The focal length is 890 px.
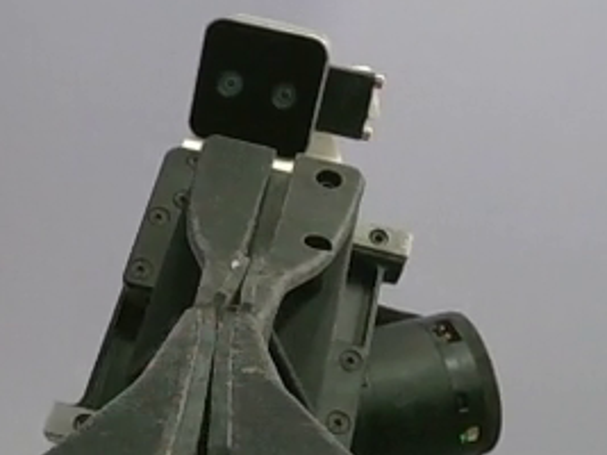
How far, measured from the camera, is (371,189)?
776mm

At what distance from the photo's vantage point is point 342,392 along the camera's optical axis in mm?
242

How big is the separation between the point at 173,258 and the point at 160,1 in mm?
633

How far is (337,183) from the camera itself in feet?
0.863

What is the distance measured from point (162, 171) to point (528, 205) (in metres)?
0.538

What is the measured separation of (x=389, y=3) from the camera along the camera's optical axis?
79.0cm

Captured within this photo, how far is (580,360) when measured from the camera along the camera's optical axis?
2.418 feet

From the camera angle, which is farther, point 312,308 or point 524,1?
point 524,1

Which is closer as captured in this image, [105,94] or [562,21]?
[562,21]

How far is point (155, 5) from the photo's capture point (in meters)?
0.833

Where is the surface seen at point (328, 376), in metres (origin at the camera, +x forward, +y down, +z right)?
(0.243, 0.040, 0.007)

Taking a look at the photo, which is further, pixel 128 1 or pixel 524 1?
pixel 128 1

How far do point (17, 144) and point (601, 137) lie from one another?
1.748 feet

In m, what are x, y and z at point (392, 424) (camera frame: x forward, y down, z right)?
(0.324, 0.071, 0.032)

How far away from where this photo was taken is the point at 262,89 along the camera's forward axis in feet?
0.969

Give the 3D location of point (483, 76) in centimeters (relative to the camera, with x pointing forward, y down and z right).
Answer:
(77.0, -12.9, 15.3)

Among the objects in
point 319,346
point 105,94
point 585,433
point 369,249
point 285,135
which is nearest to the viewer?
point 319,346

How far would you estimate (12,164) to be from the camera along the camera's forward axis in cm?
84.8

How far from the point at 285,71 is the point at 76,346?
1.932ft

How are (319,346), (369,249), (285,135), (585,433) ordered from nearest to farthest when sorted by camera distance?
(319,346) → (369,249) → (285,135) → (585,433)

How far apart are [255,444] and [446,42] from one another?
2.375ft

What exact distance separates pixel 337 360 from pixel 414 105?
55.8cm

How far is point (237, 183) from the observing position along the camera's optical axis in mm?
251
